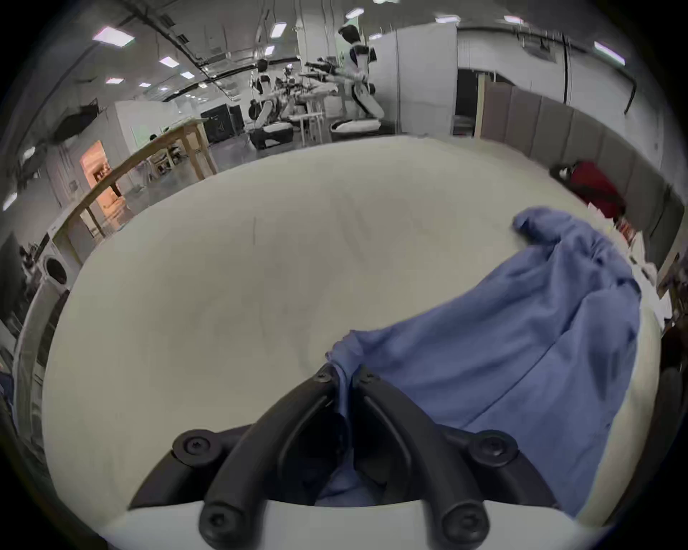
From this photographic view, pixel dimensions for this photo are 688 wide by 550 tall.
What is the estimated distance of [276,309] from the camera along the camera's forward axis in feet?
0.590

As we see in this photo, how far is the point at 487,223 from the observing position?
0.720ft

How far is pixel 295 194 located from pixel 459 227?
0.283 meters

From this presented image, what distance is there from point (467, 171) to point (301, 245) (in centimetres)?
38.1

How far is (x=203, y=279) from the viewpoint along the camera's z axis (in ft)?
0.756

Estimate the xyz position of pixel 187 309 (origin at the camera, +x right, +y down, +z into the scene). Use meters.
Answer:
(-0.191, 0.041, 0.198)

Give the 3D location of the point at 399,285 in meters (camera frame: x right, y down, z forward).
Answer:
(0.049, 0.009, 0.179)

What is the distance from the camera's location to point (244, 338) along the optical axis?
0.163 meters

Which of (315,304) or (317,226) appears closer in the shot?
(315,304)

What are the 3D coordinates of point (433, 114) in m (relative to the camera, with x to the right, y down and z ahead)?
(1.171, -2.131, 1.955)

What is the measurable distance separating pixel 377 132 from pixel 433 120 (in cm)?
101.6

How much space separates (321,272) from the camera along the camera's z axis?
0.668ft

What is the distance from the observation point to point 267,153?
9.075 ft

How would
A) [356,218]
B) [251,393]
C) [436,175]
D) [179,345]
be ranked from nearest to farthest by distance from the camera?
[251,393] < [179,345] < [356,218] < [436,175]

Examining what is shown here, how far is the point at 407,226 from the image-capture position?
0.235 meters

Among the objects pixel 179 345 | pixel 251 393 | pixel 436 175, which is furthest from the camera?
pixel 436 175

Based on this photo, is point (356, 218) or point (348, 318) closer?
point (348, 318)

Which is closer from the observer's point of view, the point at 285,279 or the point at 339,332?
the point at 339,332

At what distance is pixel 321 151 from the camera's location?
0.595 m

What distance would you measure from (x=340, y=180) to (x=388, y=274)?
26.2cm

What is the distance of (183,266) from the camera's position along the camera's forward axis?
264 mm

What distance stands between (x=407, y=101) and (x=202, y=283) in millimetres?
3350

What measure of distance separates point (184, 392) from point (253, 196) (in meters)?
0.393
